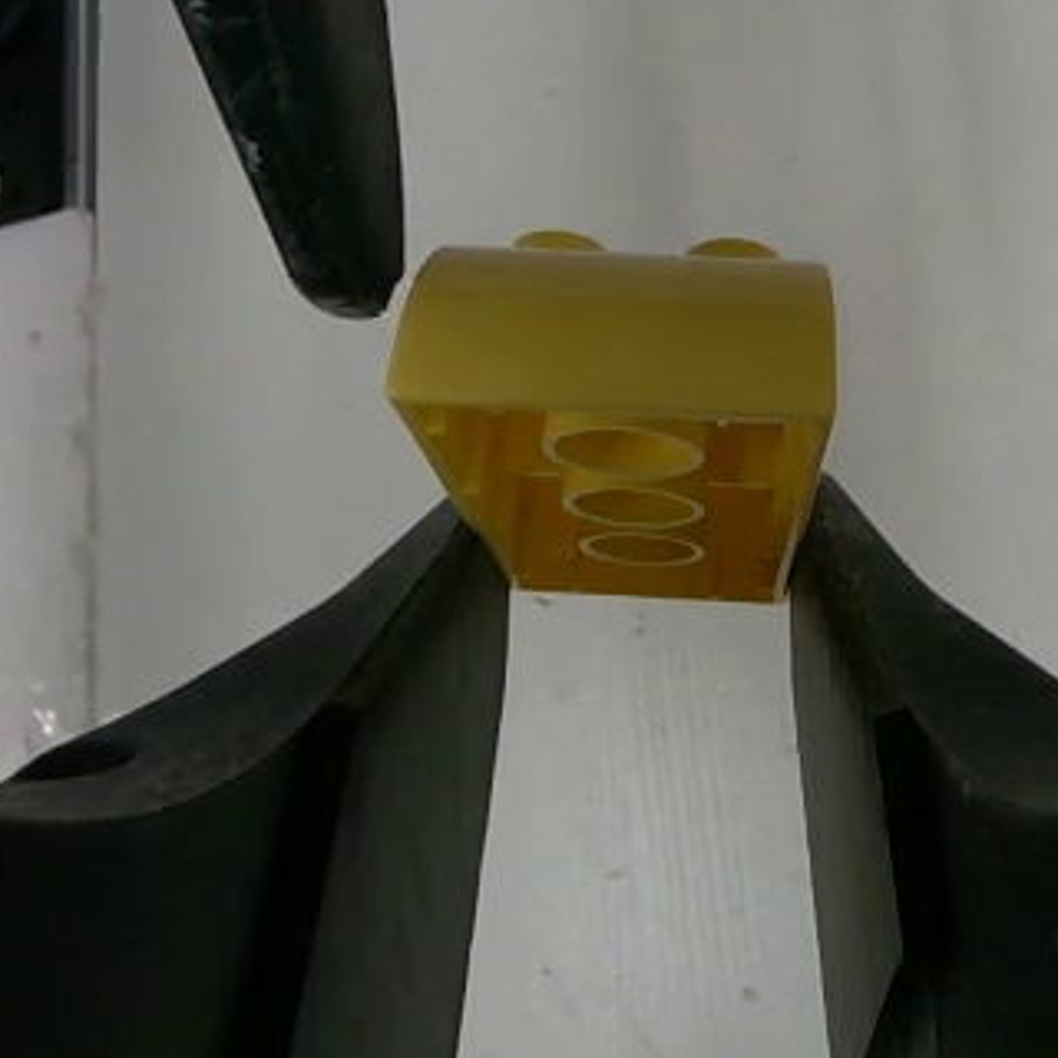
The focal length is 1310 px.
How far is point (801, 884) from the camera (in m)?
0.360
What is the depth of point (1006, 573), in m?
0.354
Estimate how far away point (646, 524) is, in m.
0.122
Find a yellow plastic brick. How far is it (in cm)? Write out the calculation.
Position in the image: (619, 414)
Edges: (397, 406), (830, 423)
Span in pixels = √((830 - 397)² + (423 - 406)²) = 433 px
True span ≈ 3.1 cm
Distance from the camera = focal length · true span / span in pixels = 1310 · 3.1 / 433 = 9.4 cm
